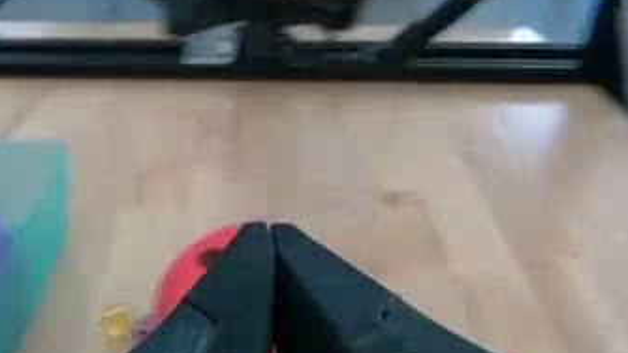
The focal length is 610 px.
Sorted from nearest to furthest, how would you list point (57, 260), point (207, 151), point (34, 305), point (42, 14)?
point (34, 305) < point (57, 260) < point (207, 151) < point (42, 14)

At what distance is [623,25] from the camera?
657 mm

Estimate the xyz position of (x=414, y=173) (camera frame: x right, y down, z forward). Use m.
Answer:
(0.081, -0.003, 0.529)

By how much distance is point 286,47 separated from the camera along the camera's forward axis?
2.208 ft

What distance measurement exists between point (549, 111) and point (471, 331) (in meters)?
0.330

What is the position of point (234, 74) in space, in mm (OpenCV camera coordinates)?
(-88, -111, 654)

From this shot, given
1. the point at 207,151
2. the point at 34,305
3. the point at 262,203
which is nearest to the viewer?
the point at 34,305

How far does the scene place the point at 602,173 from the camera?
1.812 ft

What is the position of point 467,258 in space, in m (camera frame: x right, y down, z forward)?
(0.102, 0.055, 0.445)

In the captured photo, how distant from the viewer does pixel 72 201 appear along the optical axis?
1.495 ft

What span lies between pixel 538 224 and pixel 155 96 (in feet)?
1.211

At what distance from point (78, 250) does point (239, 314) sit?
0.376 metres

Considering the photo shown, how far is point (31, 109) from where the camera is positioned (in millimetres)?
568

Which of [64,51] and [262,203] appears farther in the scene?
[64,51]

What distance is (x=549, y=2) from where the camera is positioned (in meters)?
3.488

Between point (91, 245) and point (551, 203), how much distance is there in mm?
352

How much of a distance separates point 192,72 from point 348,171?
23.1 cm

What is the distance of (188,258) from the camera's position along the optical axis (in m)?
0.301

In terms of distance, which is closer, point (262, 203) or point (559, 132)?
point (262, 203)

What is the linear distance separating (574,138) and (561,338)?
26.4cm

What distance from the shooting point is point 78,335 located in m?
0.352

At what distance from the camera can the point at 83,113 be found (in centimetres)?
57.3

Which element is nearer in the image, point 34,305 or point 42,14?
point 34,305
